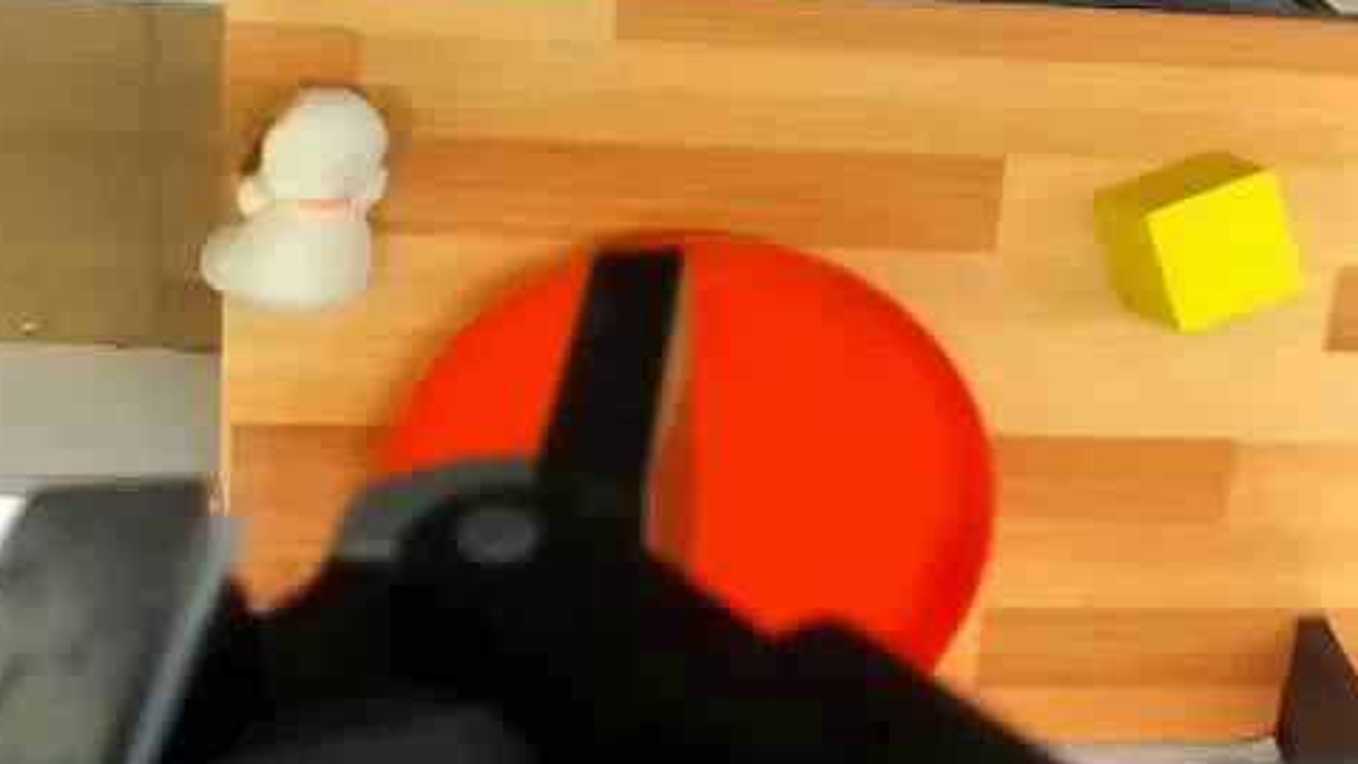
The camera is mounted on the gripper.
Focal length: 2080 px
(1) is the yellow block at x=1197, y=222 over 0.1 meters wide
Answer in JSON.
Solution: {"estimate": false}
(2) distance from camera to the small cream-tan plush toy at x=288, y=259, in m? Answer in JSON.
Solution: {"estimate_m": 0.534}
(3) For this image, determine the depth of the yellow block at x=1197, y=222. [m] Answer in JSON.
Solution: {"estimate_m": 0.581}
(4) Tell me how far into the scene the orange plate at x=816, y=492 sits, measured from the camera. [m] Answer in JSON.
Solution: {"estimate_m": 0.617}
